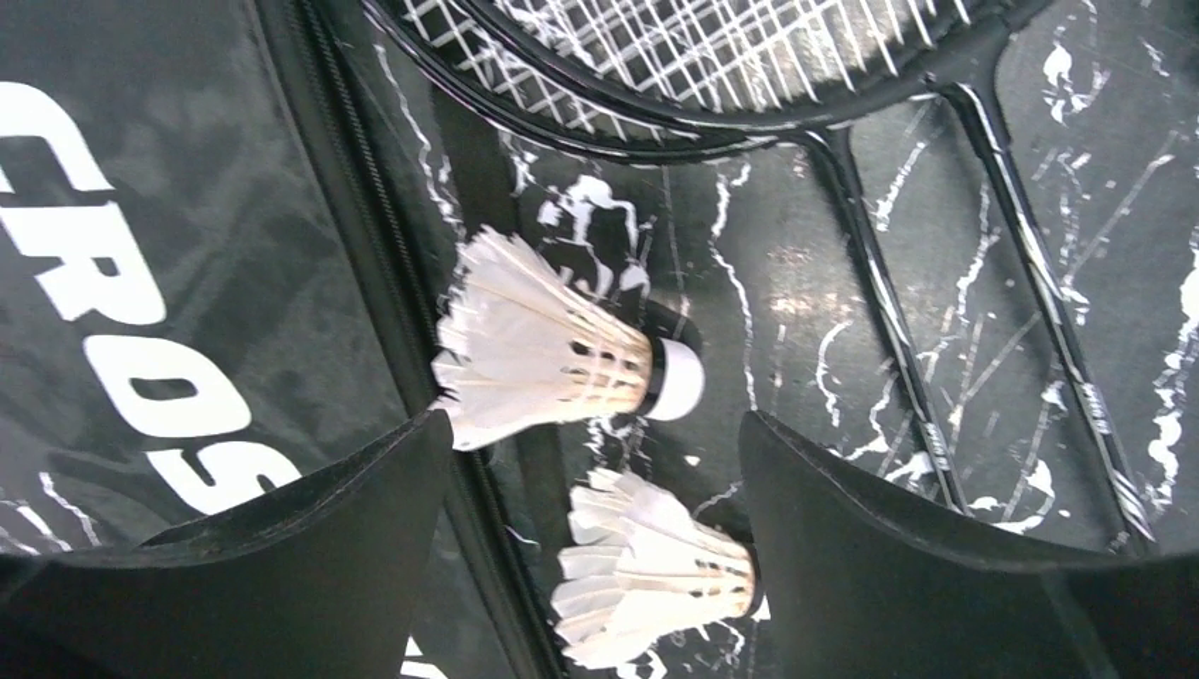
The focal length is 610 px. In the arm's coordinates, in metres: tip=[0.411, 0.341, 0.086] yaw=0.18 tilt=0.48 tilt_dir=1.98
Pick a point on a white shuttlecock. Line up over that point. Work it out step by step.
White shuttlecock: pixel (543, 364)
Where the gripper would land: (607, 375)
Offset right in the picture ≈ -0.016 m
Offset up in the picture ≈ 0.006 m
Picture right, in the arm's axes = (cos(yaw), sin(yaw)) = (cos(0.18), sin(0.18)) = (0.984, 0.179)
Picture up, in the arm's axes = (-sin(yaw), cos(yaw)) = (-0.179, 0.984)
Move = offset right × picture right + offset up × picture up = -0.016 × (0.984, 0.179) + 0.006 × (-0.179, 0.984) = (-0.017, 0.003) m
Goal = tip + move = (0.411, 0.341) + (-0.017, 0.003) = (0.394, 0.344) m
Distance to move = √((-0.017)² + 0.003²) = 0.017 m
Already lined up (within 0.02 m)? 0.017 < 0.02, so yes
